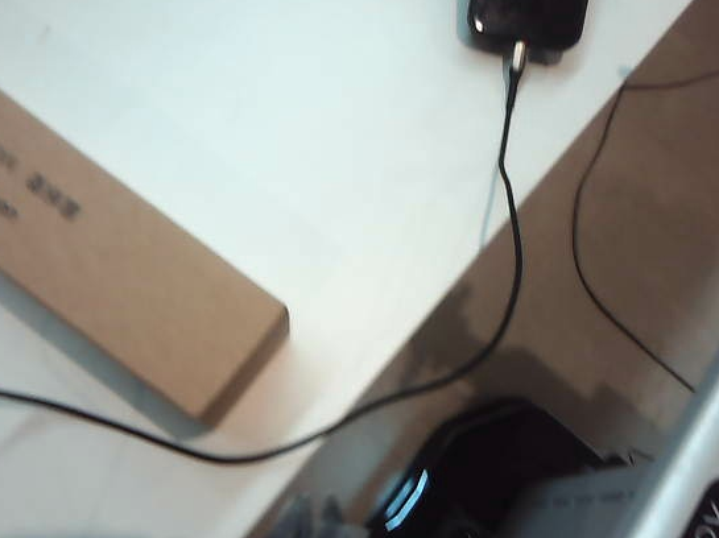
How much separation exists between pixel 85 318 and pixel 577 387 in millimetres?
1038

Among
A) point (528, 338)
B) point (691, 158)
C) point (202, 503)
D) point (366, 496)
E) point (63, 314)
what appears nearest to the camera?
point (63, 314)

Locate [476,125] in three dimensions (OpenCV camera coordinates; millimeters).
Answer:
(80, -98, 409)

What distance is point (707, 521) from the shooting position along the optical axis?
34.7 cm

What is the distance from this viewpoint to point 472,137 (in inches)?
15.98

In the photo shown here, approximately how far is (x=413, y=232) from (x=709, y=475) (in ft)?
0.76

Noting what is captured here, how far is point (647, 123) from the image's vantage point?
1334 mm

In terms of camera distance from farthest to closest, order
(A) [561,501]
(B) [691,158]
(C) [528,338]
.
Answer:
(B) [691,158]
(C) [528,338]
(A) [561,501]

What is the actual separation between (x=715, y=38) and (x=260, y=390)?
156.1 cm

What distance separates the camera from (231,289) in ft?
0.93

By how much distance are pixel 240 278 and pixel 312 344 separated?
3.10 inches

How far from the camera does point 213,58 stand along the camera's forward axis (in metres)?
0.39

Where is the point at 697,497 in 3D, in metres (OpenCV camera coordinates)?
(0.202, 0.137, 0.352)

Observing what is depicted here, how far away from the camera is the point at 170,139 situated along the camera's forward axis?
1.224 feet

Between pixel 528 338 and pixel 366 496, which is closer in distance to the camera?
pixel 366 496

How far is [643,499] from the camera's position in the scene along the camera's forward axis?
14.34 inches

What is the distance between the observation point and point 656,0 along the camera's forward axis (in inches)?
18.29

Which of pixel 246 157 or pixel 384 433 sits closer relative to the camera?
pixel 246 157

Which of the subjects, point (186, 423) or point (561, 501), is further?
point (561, 501)

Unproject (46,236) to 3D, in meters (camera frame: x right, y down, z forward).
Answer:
(-0.143, -0.015, 0.279)

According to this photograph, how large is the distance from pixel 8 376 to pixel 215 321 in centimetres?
12.8

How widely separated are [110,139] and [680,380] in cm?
115.9

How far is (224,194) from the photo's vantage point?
36.8 centimetres
